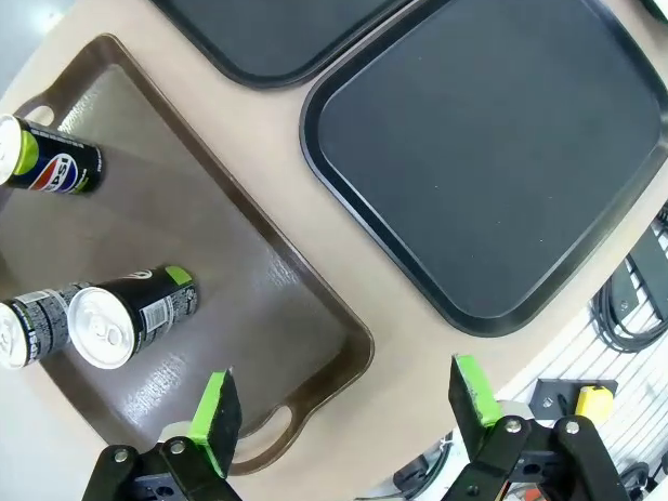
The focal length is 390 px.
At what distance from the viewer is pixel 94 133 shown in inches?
12.30

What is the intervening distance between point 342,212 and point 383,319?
0.10m

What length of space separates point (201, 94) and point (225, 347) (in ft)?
0.73

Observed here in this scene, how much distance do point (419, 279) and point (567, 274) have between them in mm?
138

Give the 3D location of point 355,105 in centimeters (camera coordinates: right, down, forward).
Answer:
(1.8, -11.8, 30.6)

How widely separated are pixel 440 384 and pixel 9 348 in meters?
0.35

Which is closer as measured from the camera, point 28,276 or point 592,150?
point 592,150

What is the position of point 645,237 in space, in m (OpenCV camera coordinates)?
(0.449, -0.019, 0.439)

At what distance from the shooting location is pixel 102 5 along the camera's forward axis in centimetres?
30.4

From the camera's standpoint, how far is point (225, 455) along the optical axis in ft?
0.36

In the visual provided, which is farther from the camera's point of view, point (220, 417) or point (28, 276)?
point (28, 276)

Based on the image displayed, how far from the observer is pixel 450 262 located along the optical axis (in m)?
0.32

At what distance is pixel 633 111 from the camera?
0.959ft

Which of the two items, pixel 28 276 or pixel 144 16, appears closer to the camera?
pixel 144 16

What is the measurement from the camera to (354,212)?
0.31 metres

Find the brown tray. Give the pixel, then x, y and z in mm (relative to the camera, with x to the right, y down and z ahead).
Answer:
(260, 305), at (-61, 46, 322)

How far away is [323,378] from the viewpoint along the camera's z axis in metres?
0.32

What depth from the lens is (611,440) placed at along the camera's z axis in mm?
487
